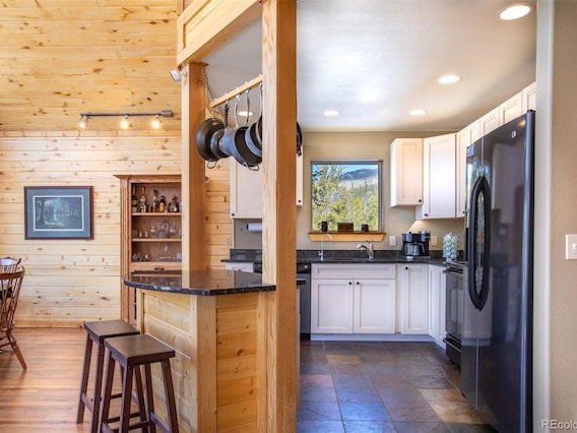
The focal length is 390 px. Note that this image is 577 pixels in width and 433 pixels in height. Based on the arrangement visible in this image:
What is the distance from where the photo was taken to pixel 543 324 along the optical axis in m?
1.86

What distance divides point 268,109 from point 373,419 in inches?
78.4

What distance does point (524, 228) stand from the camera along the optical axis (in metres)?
1.95

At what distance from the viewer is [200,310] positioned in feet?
6.02

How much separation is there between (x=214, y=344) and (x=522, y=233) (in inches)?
63.6

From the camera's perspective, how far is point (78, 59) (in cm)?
372

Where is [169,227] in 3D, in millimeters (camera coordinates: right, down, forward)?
(-1488, 133, 4809)

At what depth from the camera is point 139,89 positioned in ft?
13.5

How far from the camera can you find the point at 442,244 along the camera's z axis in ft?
15.4

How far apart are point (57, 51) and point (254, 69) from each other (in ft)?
6.86

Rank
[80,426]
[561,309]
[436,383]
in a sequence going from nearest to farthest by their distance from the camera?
[561,309]
[80,426]
[436,383]

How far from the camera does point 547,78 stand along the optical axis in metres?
1.87

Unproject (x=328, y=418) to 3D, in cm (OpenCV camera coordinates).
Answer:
(25, 128, 246)

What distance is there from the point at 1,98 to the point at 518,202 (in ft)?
16.5

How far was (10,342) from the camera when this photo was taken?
3.31 meters

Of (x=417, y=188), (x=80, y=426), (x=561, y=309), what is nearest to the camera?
(x=561, y=309)

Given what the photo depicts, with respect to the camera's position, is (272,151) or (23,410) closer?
(272,151)

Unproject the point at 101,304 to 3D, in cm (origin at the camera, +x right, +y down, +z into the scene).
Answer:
(-231, 108, 474)

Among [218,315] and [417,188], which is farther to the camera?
[417,188]

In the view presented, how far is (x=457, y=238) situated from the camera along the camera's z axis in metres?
4.50

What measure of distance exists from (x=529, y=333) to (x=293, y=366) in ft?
3.86

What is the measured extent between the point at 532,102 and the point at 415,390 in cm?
221

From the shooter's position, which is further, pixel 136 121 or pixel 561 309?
pixel 136 121
